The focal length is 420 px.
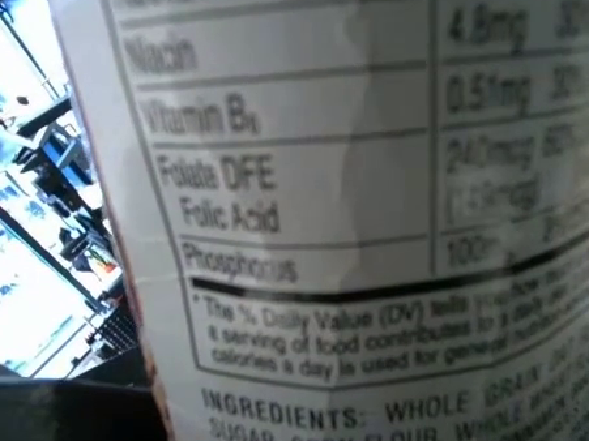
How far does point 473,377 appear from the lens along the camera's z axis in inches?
1.93

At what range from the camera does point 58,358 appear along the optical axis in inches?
146.29

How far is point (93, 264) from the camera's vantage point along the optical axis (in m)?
2.692

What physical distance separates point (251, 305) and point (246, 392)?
0.036 ft

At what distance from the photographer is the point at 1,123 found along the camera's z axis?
2132mm

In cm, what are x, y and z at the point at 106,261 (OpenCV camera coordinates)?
(-109.0, 24.0, 253.9)

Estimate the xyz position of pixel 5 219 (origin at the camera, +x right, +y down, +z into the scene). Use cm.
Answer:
(-218.5, -0.5, 335.1)

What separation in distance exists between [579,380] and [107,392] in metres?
0.058

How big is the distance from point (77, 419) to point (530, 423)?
0.052m

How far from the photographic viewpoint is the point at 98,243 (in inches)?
94.22

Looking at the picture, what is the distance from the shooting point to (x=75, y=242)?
2.592m

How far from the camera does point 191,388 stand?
5.3cm

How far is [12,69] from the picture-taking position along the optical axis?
3.001m

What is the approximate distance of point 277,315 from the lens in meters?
0.049

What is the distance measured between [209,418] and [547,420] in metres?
0.044

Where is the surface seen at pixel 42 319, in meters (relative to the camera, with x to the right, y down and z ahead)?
(-2.070, 0.814, 3.620)
